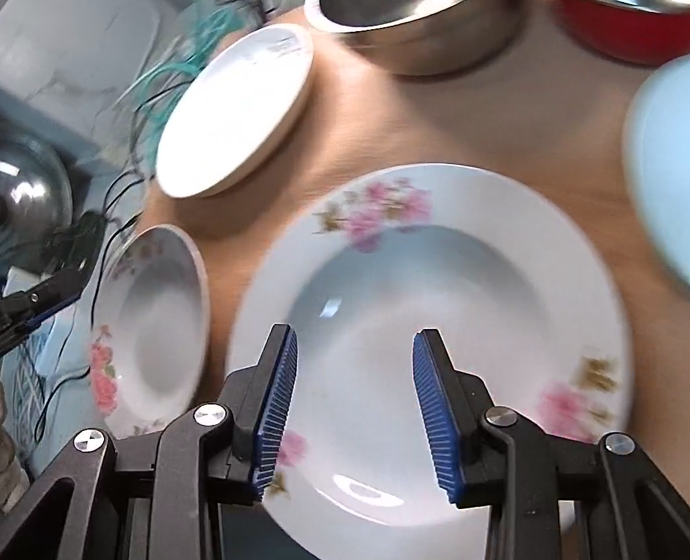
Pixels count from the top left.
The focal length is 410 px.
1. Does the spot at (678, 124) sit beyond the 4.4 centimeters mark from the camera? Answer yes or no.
Yes
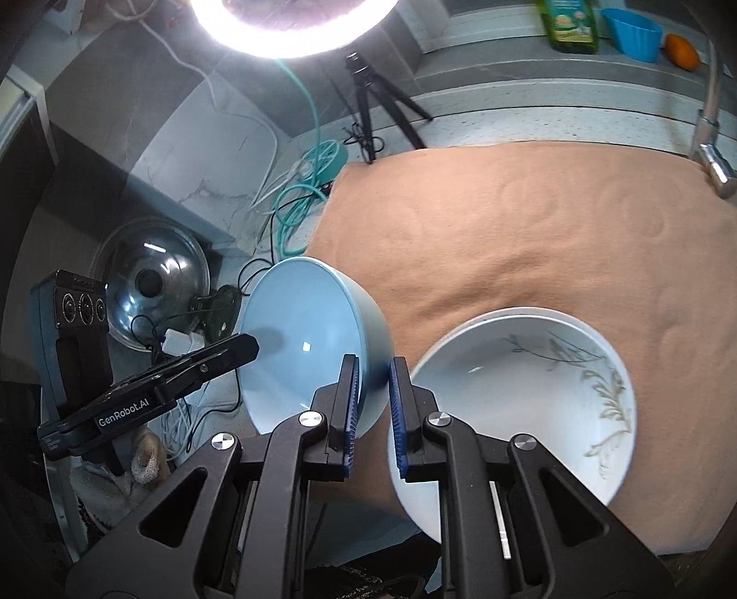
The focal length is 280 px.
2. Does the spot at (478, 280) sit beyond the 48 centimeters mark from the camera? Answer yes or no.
No
